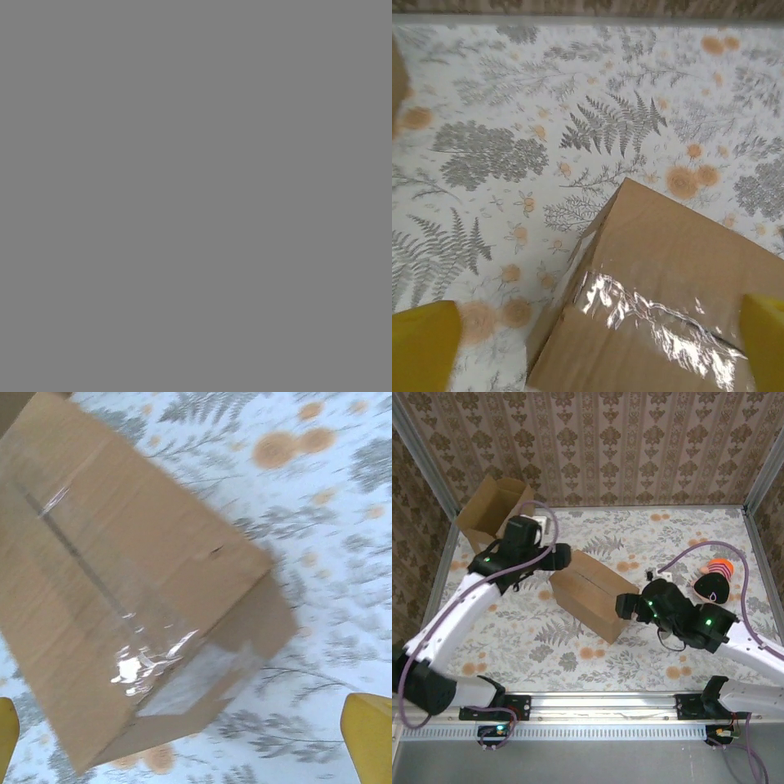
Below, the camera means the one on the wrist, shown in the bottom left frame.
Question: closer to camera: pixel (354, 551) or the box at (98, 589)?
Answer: the box at (98, 589)

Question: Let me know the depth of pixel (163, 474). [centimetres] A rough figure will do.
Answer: 18 cm

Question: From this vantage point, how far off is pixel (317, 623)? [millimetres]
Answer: 288 mm

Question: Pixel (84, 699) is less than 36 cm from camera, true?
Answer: yep

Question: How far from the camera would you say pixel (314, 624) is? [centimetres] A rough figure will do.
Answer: 29 cm

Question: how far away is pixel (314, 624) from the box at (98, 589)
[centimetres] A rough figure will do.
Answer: 20 cm

